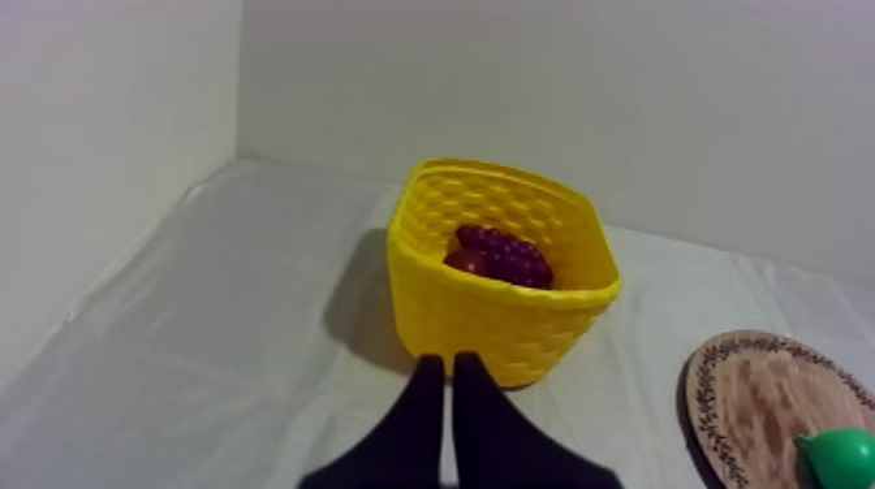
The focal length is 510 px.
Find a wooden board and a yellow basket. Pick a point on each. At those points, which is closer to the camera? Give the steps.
Wooden board: at (770, 390), depth ≈ 43.1 cm
Yellow basket: at (462, 312), depth ≈ 35.8 cm
Depths: 35.8 < 43.1
Answer: yellow basket
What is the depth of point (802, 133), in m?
0.603
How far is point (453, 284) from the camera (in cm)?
34.7
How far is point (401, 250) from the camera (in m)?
0.359
